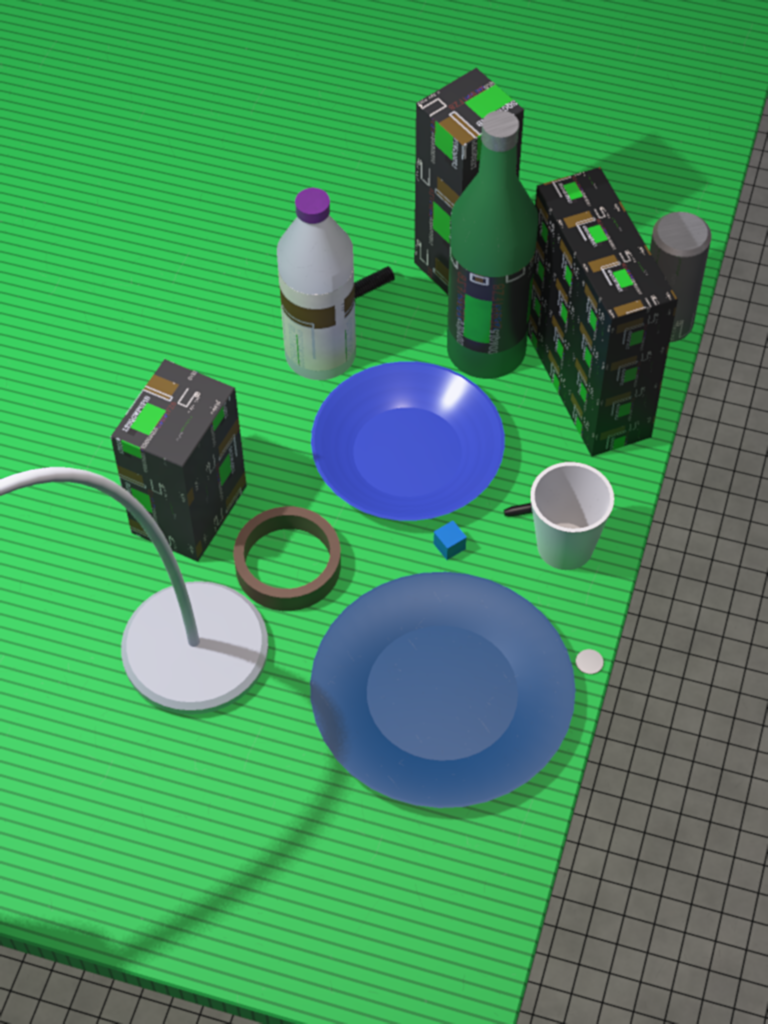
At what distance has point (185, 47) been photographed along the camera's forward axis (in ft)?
6.867

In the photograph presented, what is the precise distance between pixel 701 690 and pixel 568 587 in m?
0.792

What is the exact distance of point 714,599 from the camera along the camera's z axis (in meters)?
2.543

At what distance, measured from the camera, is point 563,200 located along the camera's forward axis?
170.5 centimetres

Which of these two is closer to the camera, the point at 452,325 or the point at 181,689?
the point at 181,689

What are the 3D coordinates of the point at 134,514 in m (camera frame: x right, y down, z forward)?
(-0.186, 0.002, 1.472)

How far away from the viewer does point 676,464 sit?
104.57 inches

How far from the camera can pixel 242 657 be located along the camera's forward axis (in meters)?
1.676

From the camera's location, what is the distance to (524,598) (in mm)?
1709

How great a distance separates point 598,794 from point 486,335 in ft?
2.622

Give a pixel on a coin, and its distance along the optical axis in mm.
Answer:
(589, 662), 1690 mm

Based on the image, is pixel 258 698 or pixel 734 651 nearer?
pixel 258 698

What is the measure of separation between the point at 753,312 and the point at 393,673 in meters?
1.296

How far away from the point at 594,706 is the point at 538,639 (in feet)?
0.245

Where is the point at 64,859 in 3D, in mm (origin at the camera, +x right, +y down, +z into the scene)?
(-259, 282, 1597)

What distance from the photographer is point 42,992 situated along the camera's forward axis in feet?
7.436

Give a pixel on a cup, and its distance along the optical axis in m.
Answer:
[571, 508], 1.747 m

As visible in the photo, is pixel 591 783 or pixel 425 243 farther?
pixel 591 783

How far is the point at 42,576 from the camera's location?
174.1 cm
